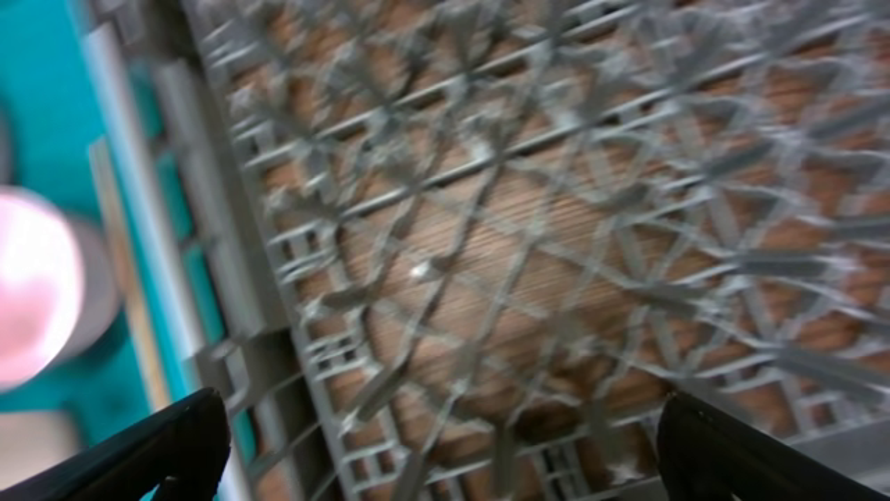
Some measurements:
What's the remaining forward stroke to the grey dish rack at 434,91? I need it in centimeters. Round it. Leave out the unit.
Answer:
22
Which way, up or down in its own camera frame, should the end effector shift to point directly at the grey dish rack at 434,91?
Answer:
up
